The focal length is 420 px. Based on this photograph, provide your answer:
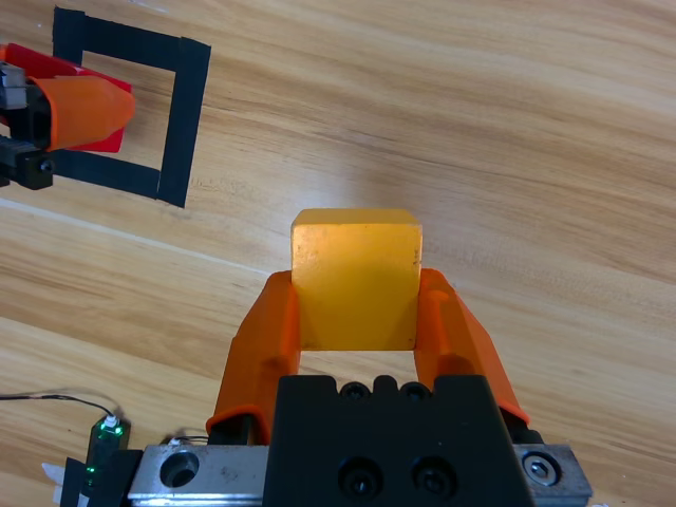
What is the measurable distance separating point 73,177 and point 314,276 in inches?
9.38

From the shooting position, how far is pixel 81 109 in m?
0.183

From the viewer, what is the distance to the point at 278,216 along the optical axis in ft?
0.888

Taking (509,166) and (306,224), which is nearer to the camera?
(306,224)

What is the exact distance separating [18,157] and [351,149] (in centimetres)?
16.7

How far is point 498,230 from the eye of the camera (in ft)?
0.847

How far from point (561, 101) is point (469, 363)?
20.7cm

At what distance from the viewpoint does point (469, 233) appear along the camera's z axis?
260 mm

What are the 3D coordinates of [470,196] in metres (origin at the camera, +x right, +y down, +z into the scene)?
(0.082, -0.040, 0.255)

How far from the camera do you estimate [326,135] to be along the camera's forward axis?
0.838ft

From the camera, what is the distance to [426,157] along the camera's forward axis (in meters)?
0.252

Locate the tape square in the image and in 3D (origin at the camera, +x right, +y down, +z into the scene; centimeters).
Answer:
(181, 115), at (-10.0, -9.3, 26.2)

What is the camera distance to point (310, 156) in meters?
0.259

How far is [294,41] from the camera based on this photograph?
0.244 meters

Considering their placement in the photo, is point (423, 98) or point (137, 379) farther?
point (137, 379)

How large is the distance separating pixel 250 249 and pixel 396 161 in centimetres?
11.1

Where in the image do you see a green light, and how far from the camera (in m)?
(107, 435), 0.311 m

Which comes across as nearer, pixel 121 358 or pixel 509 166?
pixel 509 166

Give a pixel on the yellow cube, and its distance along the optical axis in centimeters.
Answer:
[357, 278], 12.7 centimeters

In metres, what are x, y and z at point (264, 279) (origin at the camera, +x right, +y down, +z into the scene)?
(-0.050, 0.012, 0.282)
